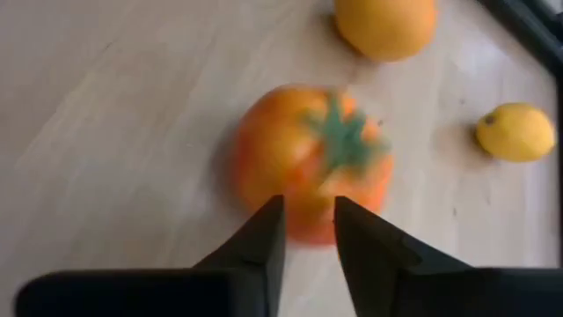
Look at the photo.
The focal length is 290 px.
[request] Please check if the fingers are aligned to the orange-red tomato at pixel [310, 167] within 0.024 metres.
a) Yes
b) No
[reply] a) Yes
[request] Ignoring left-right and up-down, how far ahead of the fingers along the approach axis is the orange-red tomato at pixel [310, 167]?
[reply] 0.012 metres.
